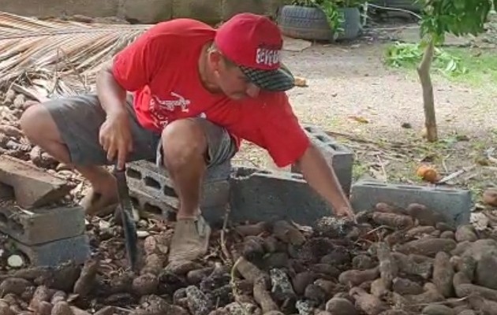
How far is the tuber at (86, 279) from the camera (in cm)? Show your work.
Edge pixels: (97, 259), (79, 295)
Actual size ≈ 11.9 cm
Apparent size = √((97 − 79)² + (295 − 259)²) = 40 px
Focal length ≈ 980 px
Depth = focal length × actual size / apparent size = 980 × 11.9 / 40 = 291.6 cm
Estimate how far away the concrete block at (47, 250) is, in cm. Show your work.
Edge pixels: (16, 247), (88, 240)
Actual size ≈ 23.2 cm
Apparent size = √((88 − 16)² + (247 − 240)²) = 72 px
Depth = focal length × actual size / apparent size = 980 × 23.2 / 72 = 315.8 cm
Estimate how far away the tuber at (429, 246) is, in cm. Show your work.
Edge pixels: (397, 247), (455, 246)
Actual size ≈ 18.4 cm
Apparent size = √((455 − 397)² + (247 − 246)²) = 58 px
Depth = focal length × actual size / apparent size = 980 × 18.4 / 58 = 310.9 cm
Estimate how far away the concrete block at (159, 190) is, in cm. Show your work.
Edge pixels: (128, 183), (229, 184)
Actual size ≈ 36.9 cm
Apparent size = √((229 − 128)² + (184 − 183)²) = 101 px
Depth = focal length × actual size / apparent size = 980 × 36.9 / 101 = 358.0 cm
